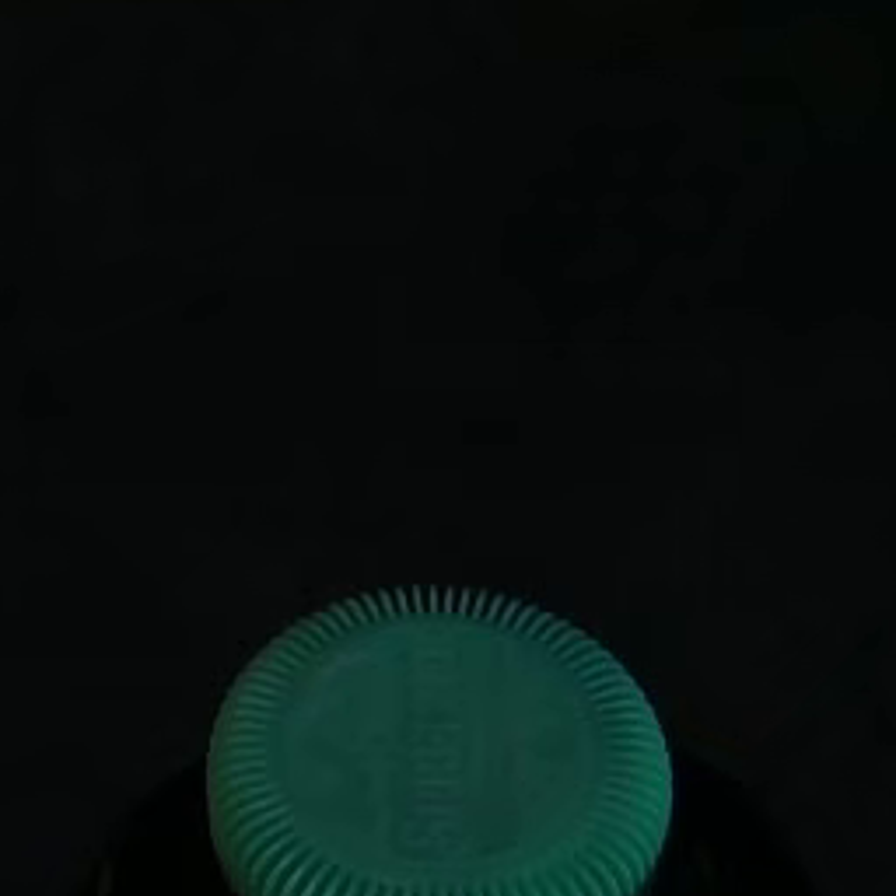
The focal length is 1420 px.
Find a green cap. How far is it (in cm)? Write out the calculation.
Location: (439, 768)
Endpoints: (211, 826), (666, 826)
Apparent size = 666 - 211 = 455 px
Actual size: about 2.7 cm
Depth = focal length * actual size / apparent size = 1420 * 2.7 / 455 = 8.4 cm
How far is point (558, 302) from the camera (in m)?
0.597
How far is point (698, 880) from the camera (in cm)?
8.8
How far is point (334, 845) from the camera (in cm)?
7.9
